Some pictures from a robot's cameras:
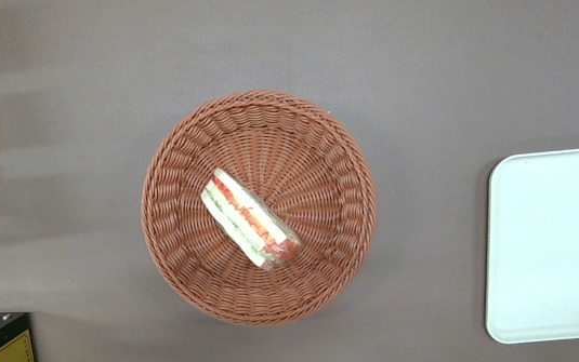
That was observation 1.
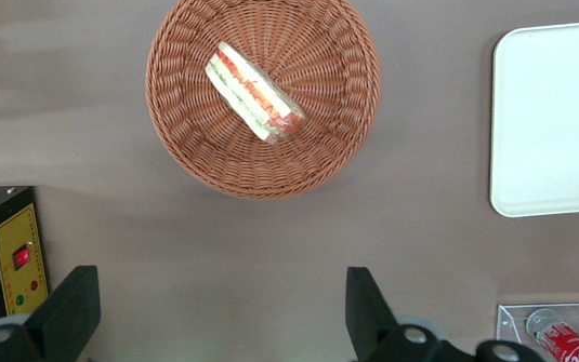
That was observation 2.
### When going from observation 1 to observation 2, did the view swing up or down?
down

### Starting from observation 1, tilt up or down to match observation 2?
down

